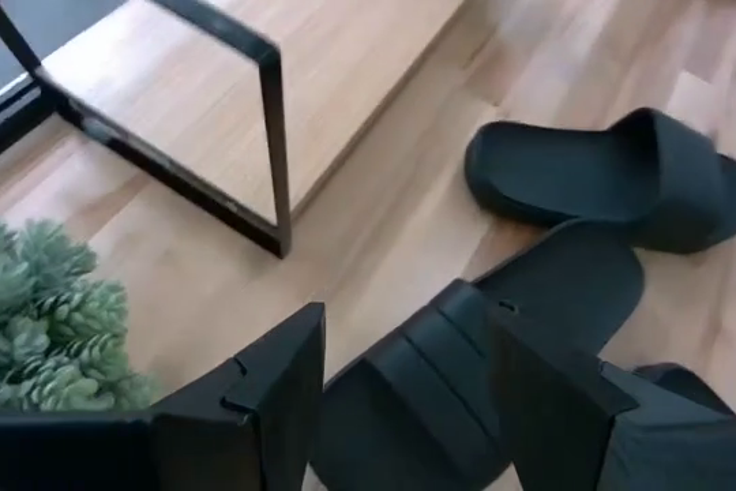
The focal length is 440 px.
Compared with the fingertips, the small green plant at <14, 314> sits off to the side by 15.0 centimetres to the left.
Moving straight along its axis, the tool tip reaches the level of the small green plant at <14, 314> after 5.5 centimetres.
